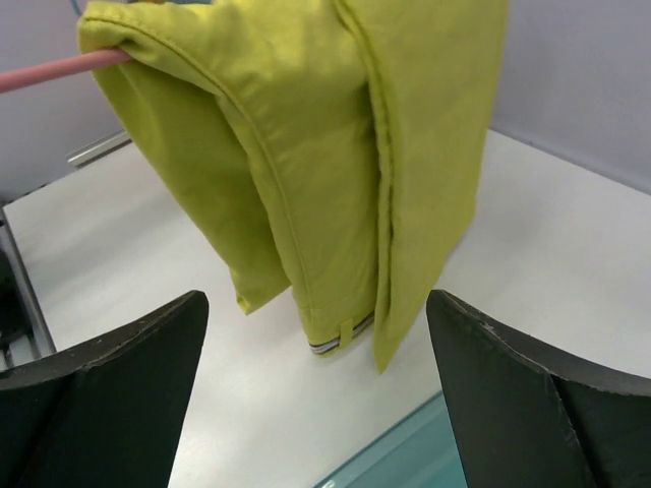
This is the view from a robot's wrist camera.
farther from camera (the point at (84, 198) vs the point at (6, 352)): the point at (84, 198)
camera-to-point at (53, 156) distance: 0.77 meters
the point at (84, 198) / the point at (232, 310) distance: 0.40 meters
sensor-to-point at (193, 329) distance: 0.13 meters
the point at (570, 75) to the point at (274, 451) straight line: 0.61 meters
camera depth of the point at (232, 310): 0.49 meters
